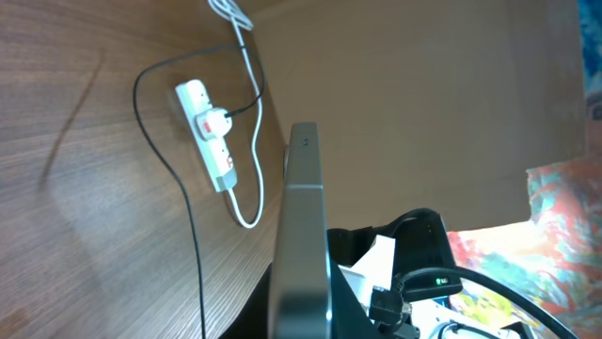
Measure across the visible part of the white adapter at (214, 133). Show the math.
Actual span ≈ 20.4 cm
Edge pixels: (193, 80), (235, 185)
Apparent span = √((235 − 193)² + (185 − 80)²) = 113 px
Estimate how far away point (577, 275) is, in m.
2.041
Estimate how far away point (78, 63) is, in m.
0.358
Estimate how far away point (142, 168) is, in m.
0.417
